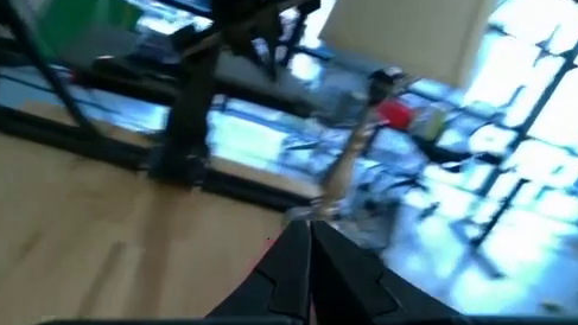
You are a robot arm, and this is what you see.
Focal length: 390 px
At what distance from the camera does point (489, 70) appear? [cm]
Around 369 cm.
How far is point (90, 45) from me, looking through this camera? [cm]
111 cm or so.
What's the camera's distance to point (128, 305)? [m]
Close to 0.47 m.
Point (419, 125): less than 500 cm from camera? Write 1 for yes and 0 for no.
1
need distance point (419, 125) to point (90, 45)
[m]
1.96 m or so.
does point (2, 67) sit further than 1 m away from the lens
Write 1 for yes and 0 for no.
0
